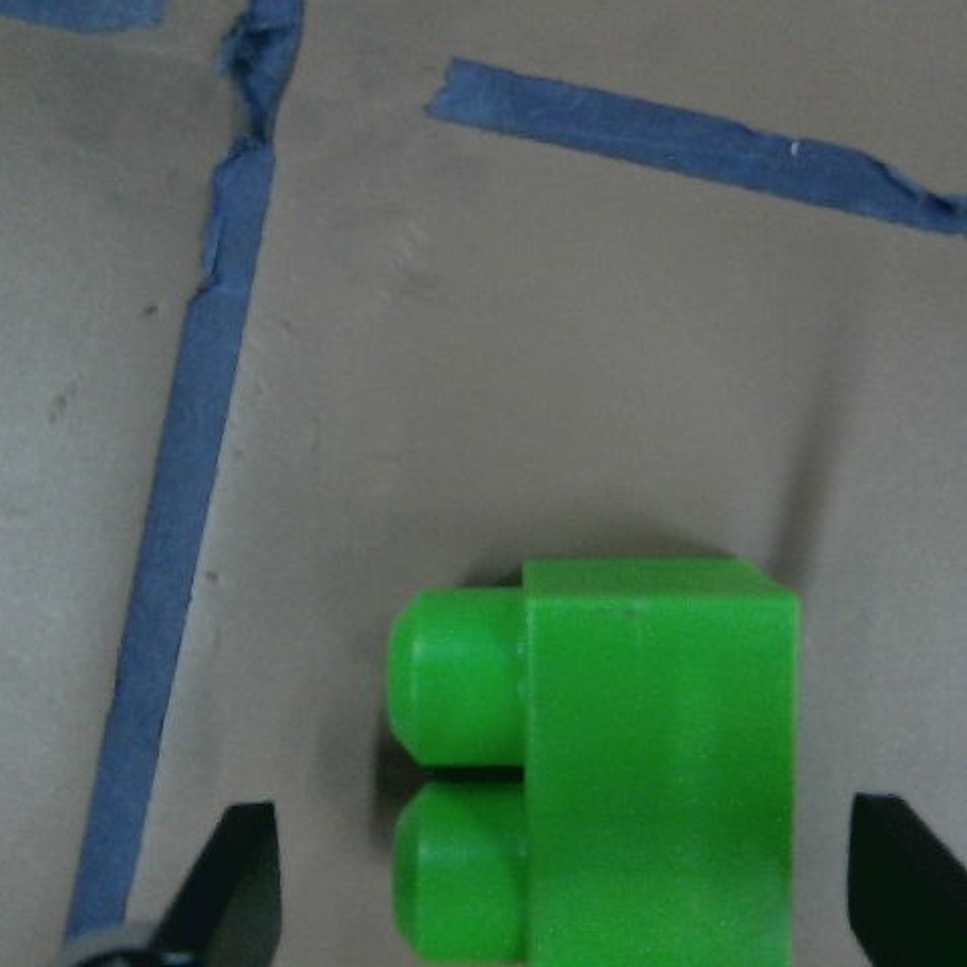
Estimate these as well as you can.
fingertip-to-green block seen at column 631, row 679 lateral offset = 0.8 centimetres to the right
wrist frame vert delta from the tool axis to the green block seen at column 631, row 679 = 3.4 centimetres up
